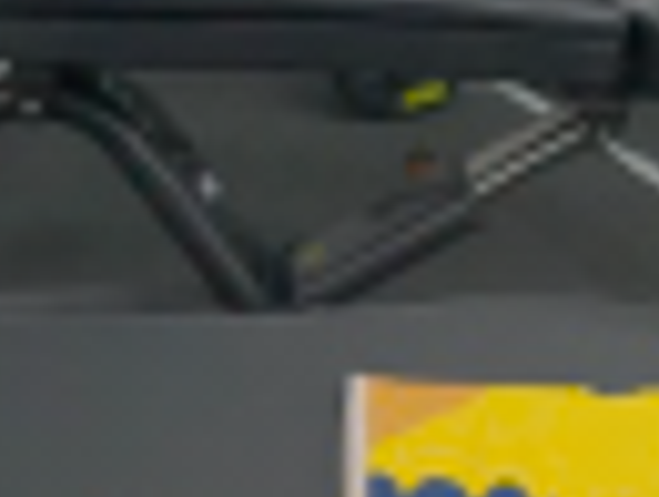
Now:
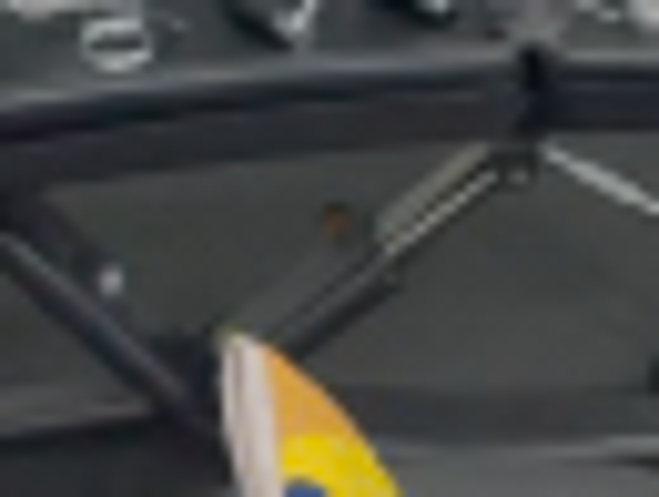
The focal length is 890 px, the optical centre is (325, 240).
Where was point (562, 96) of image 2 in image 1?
[657, 62]
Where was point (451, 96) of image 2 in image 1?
[565, 43]
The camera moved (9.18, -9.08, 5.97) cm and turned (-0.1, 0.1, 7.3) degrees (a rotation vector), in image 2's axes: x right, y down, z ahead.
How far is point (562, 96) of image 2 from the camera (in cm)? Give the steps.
In image 1: (657, 62)
Lens distortion: too large to triangulate
Depth: about 75.9 cm
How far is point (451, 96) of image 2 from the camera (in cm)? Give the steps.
In image 1: (565, 43)
Lens distortion: too large to triangulate
Depth: about 73.6 cm
